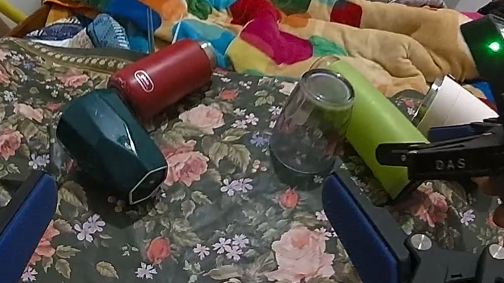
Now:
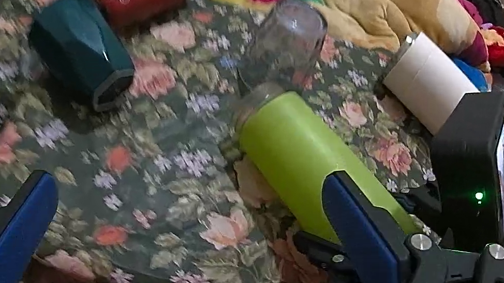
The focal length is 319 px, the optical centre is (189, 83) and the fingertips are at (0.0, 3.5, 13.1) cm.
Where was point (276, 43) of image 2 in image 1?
[305, 117]
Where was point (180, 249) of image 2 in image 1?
out of view
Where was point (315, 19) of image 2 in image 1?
[342, 90]
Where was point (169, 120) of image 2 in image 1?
[205, 207]
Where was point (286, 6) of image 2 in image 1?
[312, 79]
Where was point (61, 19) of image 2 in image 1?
[88, 117]
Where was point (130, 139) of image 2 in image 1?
[167, 230]
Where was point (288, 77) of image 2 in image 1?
[320, 147]
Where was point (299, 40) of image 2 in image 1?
[328, 112]
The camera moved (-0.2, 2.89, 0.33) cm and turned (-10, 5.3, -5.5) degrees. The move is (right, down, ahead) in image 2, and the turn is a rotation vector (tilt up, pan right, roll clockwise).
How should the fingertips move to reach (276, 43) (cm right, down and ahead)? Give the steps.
Match in image 1: (305, 117)
Lens distortion: too large to triangulate
Estimated depth ≈ 27.5 cm
Right of the camera ≈ 7.7 cm
Down from the camera ≈ -3.6 cm
From the fingertips = (right, down, depth) - fingertips = (7.7, -3.6, 27.5) - (0.0, 3.5, 13.1) = (7.7, -7.1, 14.4) cm
Is that point where the fingertips would close? no
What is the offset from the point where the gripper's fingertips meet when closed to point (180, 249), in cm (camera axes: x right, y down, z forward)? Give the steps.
Match in image 1: out of view, so can't triangulate
Estimated depth ≈ 20.6 cm
Right of the camera ≈ -0.7 cm
Down from the camera ≈ 11.9 cm
From the fingertips = (right, down, depth) - fingertips = (-0.7, 11.9, 20.6) - (0.0, 3.5, 13.1) = (-0.7, 8.4, 7.5) cm
Is that point where the fingertips would close? no
